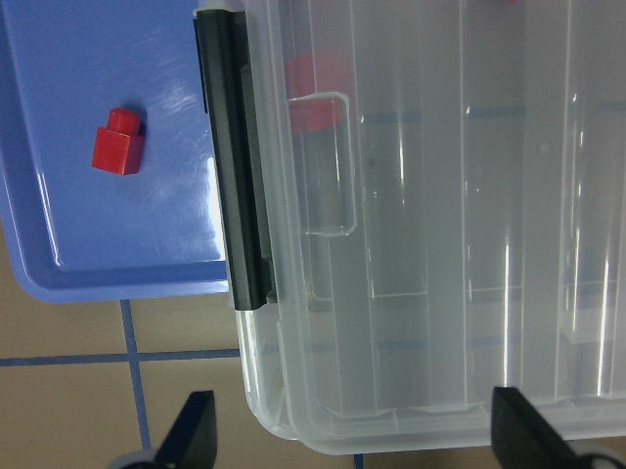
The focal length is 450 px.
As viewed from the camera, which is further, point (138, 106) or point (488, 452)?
point (488, 452)

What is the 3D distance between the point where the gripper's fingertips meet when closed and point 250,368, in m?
0.158

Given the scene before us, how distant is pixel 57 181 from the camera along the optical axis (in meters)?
0.445

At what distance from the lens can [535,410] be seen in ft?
0.415

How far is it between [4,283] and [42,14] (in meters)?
0.270

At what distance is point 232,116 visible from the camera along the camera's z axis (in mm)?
260

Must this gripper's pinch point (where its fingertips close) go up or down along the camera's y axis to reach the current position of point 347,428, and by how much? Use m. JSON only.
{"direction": "down", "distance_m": 0.076}

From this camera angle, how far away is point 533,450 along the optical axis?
0.116 metres

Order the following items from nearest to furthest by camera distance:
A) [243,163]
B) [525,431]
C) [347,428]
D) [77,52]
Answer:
[525,431]
[243,163]
[347,428]
[77,52]

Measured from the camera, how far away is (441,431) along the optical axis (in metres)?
0.316

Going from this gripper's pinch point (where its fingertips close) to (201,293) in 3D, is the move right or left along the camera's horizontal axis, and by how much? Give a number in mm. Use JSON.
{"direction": "left", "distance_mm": 124}

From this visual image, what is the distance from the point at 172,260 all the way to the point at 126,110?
0.150 metres

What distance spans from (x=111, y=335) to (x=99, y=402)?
0.083 meters

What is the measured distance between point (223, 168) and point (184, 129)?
0.629ft

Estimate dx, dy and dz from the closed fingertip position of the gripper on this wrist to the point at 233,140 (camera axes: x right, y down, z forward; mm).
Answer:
(-60, -113, 102)

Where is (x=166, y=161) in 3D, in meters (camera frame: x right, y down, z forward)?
(-0.145, -0.073, 0.441)

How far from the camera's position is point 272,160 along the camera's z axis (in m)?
0.270

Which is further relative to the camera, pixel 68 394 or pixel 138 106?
pixel 68 394

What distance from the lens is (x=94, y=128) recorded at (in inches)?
17.07

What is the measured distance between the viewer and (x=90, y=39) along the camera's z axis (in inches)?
16.31

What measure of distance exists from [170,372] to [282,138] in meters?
0.337

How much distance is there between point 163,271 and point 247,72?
0.264m

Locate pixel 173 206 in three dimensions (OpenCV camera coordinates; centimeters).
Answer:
(-14.1, -3.0, 45.1)

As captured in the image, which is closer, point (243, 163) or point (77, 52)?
point (243, 163)

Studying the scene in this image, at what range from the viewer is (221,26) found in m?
0.248

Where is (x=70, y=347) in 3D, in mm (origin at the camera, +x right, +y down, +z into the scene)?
(-263, 120, 487)

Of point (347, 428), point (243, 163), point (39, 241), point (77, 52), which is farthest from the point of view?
point (39, 241)
